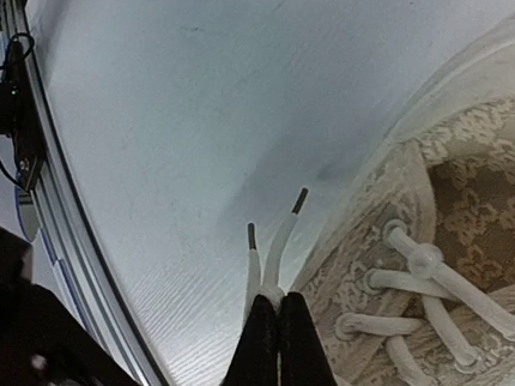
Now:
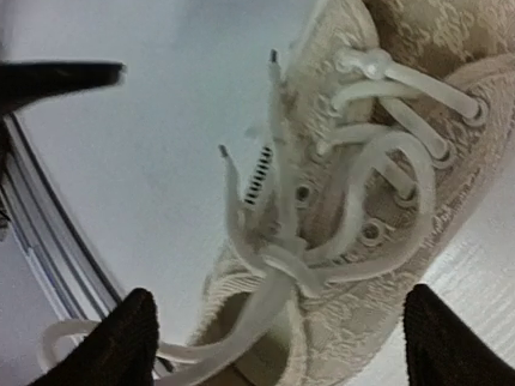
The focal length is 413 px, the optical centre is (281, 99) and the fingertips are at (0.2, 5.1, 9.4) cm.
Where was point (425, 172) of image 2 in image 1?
[446, 374]
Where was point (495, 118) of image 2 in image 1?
out of view
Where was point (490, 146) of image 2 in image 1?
out of view
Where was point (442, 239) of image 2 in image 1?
out of view
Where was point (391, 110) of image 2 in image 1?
[427, 310]
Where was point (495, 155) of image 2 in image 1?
out of view
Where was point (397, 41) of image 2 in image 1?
[458, 209]
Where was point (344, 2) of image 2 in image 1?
[406, 166]
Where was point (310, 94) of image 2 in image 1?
[350, 257]
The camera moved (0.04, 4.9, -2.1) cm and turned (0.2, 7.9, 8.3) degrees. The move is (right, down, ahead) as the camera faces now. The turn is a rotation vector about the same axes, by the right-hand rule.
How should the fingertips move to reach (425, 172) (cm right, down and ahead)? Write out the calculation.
Match in image 1: (446, 374)
Lens distortion: too large to triangulate
Depth ≈ 12.1 cm
Right of the camera ≈ 4.5 cm
Down from the camera ≈ 2.2 cm
From the fingertips = (right, down, depth) - fingertips = (4.5, 2.2, 12.1) - (0.2, 5.1, 9.4) = (4.3, -2.9, 2.7) cm
If I closed now, would that point be between the fingertips? no
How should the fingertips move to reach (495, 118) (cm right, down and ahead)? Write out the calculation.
Match in image 1: out of view, so can't triangulate
Depth ≈ 11.4 cm
Right of the camera ≈ 6.5 cm
Down from the camera ≈ 0.6 cm
From the fingertips = (right, down, depth) - fingertips = (6.5, 0.6, 11.4) - (0.2, 5.1, 9.4) = (6.3, -4.5, 2.0) cm
If I closed now, would that point be between the fingertips? no
